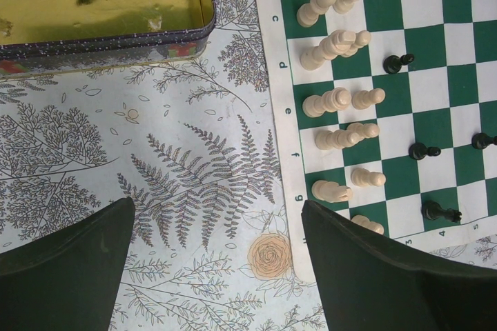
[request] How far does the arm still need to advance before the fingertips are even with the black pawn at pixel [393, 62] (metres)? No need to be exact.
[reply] Approx. 0.15 metres.
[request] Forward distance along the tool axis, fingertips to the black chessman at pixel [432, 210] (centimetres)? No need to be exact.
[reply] Approx. 6 centimetres.
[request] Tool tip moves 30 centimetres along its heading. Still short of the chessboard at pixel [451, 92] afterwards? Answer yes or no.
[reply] No.
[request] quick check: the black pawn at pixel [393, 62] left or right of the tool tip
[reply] Right.
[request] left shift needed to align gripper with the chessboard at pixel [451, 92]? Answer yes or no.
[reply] No.
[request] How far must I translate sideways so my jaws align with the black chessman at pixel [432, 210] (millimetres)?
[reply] Right: 193 millimetres.
